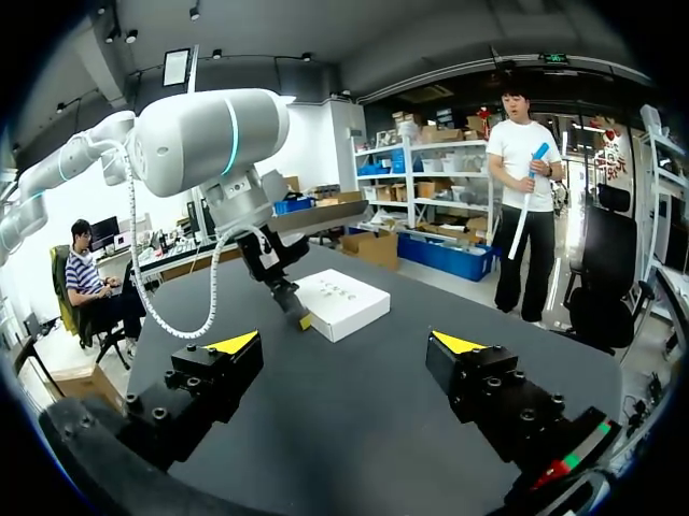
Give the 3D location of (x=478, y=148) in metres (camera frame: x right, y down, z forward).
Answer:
(1.567, -1.310, 2.149)

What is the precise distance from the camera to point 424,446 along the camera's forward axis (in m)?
0.169

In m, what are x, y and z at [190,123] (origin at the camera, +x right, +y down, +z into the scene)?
(-0.173, -0.150, 0.172)

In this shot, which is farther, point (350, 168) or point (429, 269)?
point (350, 168)

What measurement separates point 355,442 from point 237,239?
0.325m

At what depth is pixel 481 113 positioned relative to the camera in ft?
5.392

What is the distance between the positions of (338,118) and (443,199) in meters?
2.369

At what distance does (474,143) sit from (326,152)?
2.608m

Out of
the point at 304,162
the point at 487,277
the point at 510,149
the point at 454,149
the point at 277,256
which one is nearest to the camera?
the point at 277,256

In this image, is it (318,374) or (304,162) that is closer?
(318,374)

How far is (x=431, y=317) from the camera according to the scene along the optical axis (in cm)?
40.0

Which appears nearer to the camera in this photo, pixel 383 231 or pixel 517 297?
pixel 517 297

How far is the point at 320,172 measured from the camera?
380.0cm

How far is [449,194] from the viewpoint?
2497 mm

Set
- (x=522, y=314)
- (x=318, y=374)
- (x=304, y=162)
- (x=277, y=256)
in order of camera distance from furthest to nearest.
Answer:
(x=304, y=162) → (x=522, y=314) → (x=277, y=256) → (x=318, y=374)

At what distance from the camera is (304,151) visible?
355.0cm

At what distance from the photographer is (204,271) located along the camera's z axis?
770mm

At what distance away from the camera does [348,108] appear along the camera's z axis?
3521mm

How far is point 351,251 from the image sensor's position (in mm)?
2406

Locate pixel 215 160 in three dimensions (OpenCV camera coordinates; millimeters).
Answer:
(-159, -118, 223)

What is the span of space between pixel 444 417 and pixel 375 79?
388.5 cm

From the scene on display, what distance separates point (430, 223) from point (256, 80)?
349.2cm

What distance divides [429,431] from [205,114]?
439 mm
